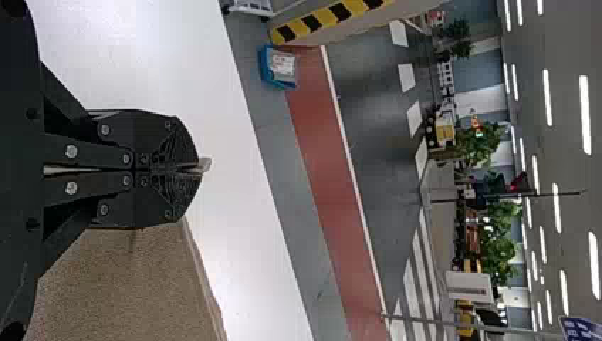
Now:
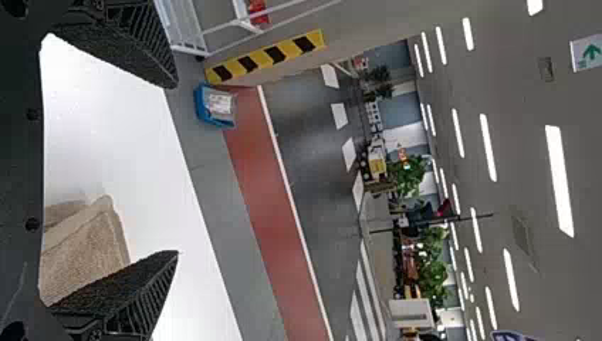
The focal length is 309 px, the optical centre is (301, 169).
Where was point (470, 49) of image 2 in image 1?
out of view
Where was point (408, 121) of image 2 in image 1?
[486, 83]
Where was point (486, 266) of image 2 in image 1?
[564, 248]
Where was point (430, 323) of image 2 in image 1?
[490, 299]
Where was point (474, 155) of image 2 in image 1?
[565, 124]
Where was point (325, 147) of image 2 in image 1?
[389, 111]
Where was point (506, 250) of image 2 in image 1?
[591, 233]
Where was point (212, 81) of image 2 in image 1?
[276, 42]
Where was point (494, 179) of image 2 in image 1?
[588, 152]
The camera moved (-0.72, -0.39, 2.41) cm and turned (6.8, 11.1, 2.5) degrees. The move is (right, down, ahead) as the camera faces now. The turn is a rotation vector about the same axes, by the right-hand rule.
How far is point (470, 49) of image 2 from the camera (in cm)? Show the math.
In image 1: out of view, so can't triangulate
Depth by eye ~ 537.2 cm
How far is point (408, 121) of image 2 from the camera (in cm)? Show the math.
In image 1: (486, 83)
Lens distortion: small
Corrected for the turn = (486, 83) rotated by (-6.8, -11.1, -2.5) degrees = (406, 121)
Parallax in x = 406 - 408 = -2 px, too small to triangulate
Depth by eye ~ 1322.3 cm
